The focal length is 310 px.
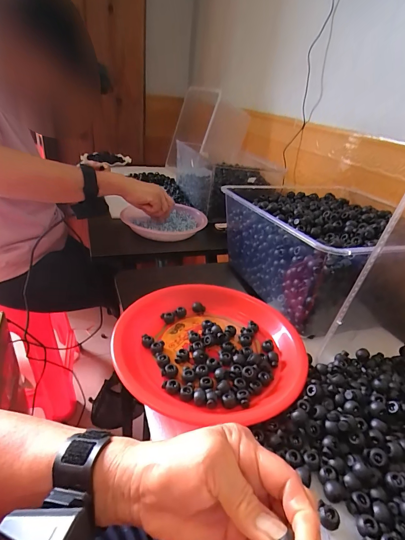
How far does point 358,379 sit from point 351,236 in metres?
0.196

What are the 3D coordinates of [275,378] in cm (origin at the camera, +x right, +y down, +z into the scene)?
(8.7, 12.8, 37.1)

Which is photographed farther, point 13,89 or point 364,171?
point 13,89

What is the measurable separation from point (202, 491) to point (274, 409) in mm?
128

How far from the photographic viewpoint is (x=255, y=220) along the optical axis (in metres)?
0.486

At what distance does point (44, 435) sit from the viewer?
0.272 meters

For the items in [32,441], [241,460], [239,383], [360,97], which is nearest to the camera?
[241,460]

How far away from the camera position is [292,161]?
0.852 metres

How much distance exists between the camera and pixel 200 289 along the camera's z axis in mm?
481

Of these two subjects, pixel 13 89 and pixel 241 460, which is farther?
pixel 13 89

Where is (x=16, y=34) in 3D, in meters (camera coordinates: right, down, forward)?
(-0.432, -0.549, 0.730)

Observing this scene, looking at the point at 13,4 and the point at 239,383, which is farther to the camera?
the point at 13,4

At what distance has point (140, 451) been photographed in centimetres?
24.1

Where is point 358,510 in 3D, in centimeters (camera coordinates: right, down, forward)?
(12.7, 19.5, 25.4)

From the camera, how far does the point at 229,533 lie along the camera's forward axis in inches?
8.70

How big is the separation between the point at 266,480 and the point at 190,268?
0.431m

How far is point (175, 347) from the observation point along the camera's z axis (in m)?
0.400

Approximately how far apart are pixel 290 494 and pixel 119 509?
0.123 metres

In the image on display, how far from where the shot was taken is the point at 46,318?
0.918 metres

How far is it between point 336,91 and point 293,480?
88.0cm

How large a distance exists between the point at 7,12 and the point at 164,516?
976mm

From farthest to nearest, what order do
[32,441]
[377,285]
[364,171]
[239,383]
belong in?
[364,171] → [377,285] → [239,383] → [32,441]

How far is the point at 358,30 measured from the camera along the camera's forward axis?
27.22 inches
